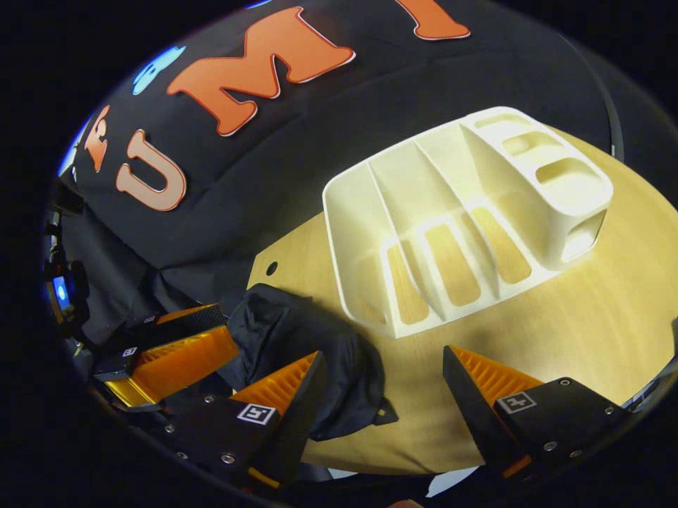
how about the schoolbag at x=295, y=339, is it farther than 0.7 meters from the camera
no
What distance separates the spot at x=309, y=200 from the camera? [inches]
24.9
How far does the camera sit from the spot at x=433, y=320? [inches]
11.6
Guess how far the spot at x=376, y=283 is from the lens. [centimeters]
33.9
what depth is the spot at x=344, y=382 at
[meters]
0.271
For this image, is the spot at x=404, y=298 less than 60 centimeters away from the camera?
yes
